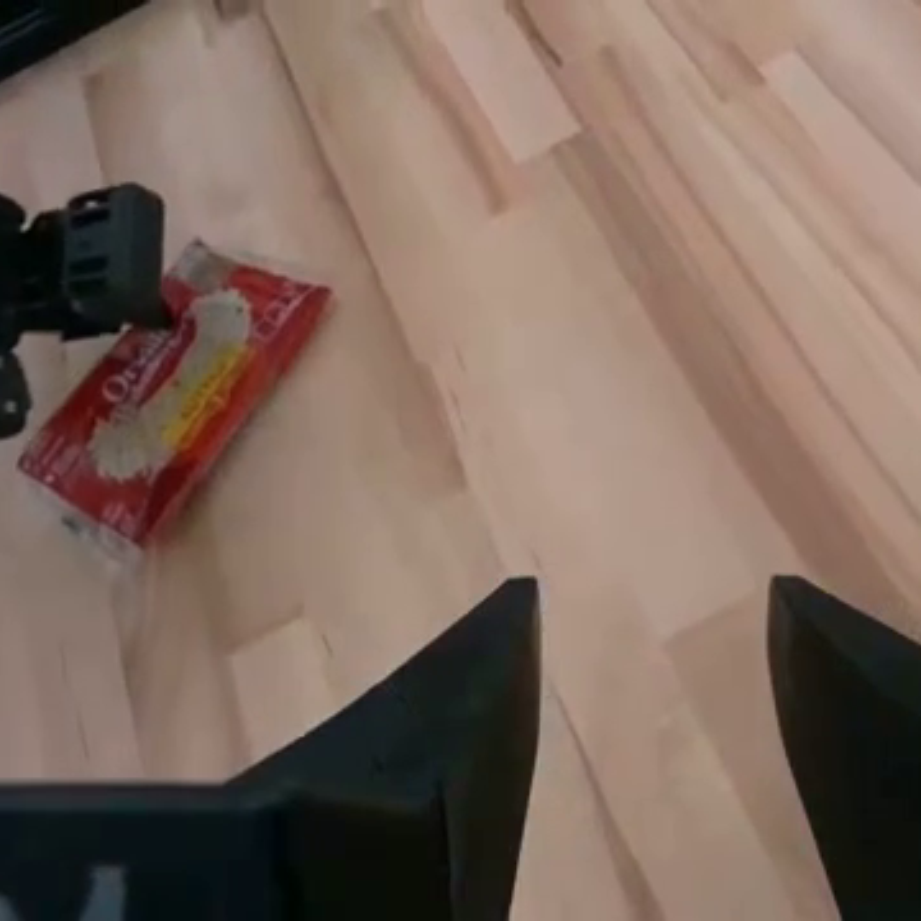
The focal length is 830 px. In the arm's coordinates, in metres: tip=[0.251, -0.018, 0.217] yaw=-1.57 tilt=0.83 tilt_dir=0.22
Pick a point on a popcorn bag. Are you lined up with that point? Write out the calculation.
Popcorn bag: at (121, 451)
Going straight down, the gripper lands at: (756, 767)
Error right in the picture ≈ -0.300 m
Error up in the picture ≈ 0.153 m
Picture right, in the arm's axes = (cos(yaw), sin(yaw)) = (cos(-1.57), sin(-1.57)) = (0.001, -1.000)
Picture up, in the arm's axes = (-sin(yaw), cos(yaw)) = (1.000, 0.001)
Move = error right × picture right + error up × picture up = -0.300 × (0.001, -1.000) + 0.153 × (1.000, 0.001) = (0.153, 0.300) m
Goal = tip + move = (0.251, -0.018) + (0.153, 0.300) = (0.404, 0.282) m
Distance to move = √(0.153² + 0.300²) = 0.337 m
Lined up (within 0.02 m)? 0.337 ≥ 0.02, so no
